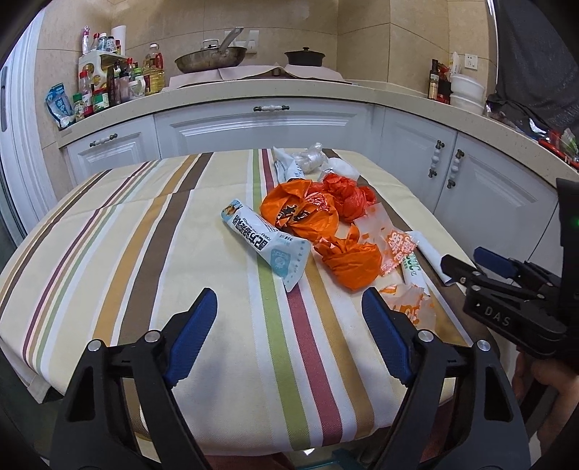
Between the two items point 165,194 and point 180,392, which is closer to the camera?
point 180,392

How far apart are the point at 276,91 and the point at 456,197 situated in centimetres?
63.5

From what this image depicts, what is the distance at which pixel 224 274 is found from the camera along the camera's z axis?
190 mm

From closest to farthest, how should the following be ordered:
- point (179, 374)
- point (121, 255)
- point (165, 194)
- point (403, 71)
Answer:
point (179, 374) → point (121, 255) → point (165, 194) → point (403, 71)

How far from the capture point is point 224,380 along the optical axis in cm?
11.6

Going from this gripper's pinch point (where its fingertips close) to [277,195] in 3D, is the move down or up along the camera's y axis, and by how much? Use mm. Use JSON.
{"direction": "up", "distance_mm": 75}

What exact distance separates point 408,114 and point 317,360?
0.767 meters

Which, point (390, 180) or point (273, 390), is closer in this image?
point (273, 390)

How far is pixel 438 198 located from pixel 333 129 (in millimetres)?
450

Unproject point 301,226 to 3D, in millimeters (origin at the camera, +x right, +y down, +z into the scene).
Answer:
(11, -7, 226)

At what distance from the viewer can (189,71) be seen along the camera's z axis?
65.5 cm

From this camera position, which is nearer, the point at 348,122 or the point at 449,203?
the point at 449,203

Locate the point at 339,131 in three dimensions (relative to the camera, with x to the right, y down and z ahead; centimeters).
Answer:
(18.5, -38.9, 77.6)

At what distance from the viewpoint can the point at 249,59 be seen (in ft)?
3.026

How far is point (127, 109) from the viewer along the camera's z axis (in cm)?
47.9

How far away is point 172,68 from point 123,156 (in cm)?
51.4

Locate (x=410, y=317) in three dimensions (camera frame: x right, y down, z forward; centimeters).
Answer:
(7.4, 5.2, 11.8)

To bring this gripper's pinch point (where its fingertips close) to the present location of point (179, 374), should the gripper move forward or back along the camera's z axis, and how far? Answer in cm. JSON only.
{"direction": "back", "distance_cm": 6.8}

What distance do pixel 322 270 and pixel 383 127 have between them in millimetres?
767

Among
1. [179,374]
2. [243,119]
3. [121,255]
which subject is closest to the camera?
[179,374]

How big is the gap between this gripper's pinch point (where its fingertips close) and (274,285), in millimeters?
56

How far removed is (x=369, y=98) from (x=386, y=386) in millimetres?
880

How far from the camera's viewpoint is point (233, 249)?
218 mm

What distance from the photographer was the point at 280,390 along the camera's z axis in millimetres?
113

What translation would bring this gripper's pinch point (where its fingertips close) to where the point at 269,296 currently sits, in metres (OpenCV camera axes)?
(-0.016, 0.015, 0.044)

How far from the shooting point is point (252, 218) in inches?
8.72

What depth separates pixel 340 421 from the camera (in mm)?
95
